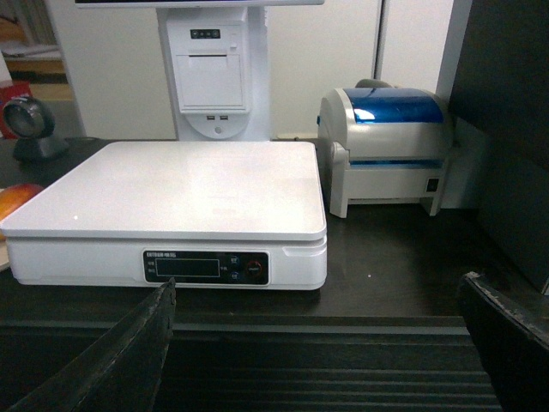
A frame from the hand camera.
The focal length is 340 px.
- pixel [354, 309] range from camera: 0.378 metres.
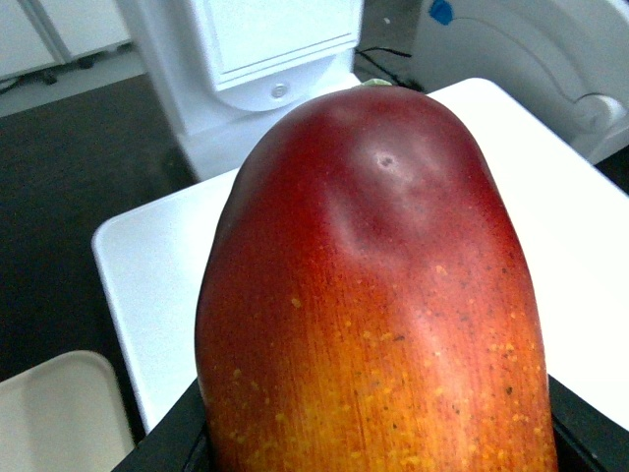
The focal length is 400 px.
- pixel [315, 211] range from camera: 0.064 metres.
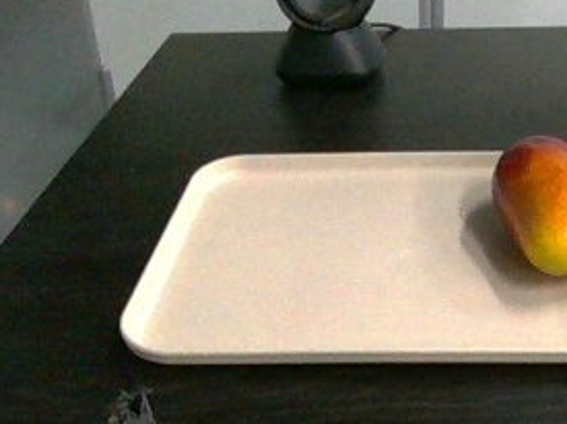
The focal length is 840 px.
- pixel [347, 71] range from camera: 0.734 metres.
